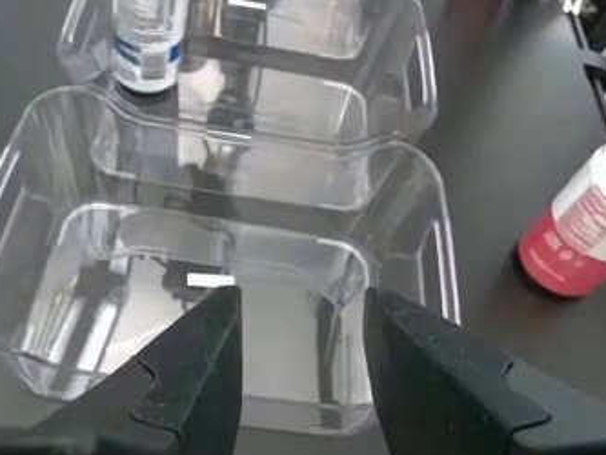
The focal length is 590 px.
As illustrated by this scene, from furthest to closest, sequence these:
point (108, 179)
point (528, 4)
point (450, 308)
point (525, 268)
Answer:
point (528, 4) → point (525, 268) → point (108, 179) → point (450, 308)

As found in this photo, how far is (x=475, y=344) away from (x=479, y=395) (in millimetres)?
15

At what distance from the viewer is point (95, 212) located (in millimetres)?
412

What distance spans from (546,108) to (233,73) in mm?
304

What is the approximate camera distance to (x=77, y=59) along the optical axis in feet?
1.21

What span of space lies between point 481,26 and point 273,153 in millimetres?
324

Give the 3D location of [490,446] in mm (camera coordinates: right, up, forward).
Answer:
(20, -24, 66)

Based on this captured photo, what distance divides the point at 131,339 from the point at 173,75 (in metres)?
0.23

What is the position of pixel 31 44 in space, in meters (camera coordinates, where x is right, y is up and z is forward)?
(-0.235, 0.158, 0.489)

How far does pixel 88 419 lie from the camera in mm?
59

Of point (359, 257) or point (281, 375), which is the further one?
point (359, 257)

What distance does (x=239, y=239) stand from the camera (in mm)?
426

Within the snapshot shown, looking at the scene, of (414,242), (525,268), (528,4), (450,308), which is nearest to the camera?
(450,308)

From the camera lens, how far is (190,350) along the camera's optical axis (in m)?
0.08

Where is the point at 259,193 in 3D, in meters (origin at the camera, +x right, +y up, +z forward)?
(-0.034, 0.026, 0.451)

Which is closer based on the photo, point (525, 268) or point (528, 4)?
point (525, 268)

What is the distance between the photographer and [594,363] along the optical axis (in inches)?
17.19

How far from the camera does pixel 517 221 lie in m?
0.49

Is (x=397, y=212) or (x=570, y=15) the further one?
(x=570, y=15)

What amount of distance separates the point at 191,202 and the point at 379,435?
206 mm

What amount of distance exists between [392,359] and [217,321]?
0.091 feet

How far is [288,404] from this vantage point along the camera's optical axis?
325 millimetres

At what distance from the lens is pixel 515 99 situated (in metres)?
0.58
